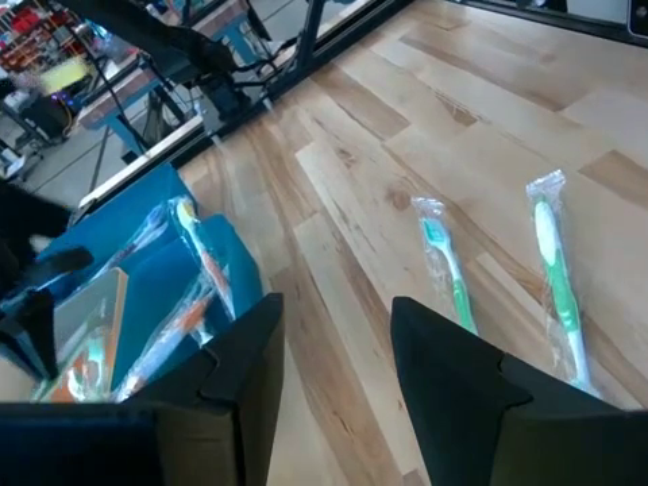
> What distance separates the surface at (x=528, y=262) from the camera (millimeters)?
318 millimeters.
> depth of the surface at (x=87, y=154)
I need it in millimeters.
4698 millimeters.
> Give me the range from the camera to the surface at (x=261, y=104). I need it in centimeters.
74.2 centimeters.
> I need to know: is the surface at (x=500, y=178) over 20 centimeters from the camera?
Yes.
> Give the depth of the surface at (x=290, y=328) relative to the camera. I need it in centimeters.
38.7 centimeters.
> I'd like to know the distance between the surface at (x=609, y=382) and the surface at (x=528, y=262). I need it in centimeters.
9.6 centimeters.
